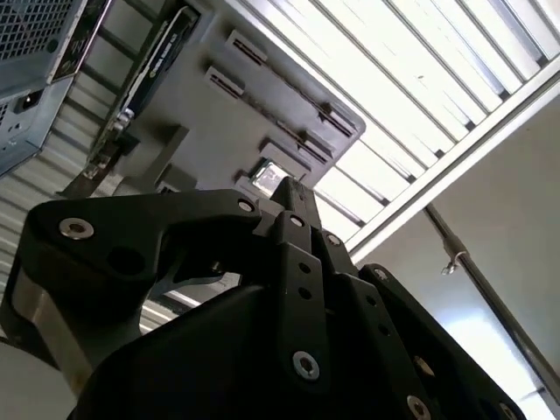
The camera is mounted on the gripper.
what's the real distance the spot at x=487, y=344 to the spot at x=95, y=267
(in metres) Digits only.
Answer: 2.181
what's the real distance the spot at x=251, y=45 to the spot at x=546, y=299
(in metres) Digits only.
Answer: 1.880
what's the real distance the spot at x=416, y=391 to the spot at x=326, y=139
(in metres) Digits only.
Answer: 0.309
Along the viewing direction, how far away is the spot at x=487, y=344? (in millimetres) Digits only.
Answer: 1796
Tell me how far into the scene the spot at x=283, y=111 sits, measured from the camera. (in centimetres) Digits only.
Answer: 34.0
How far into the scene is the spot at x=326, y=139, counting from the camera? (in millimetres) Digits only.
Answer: 356
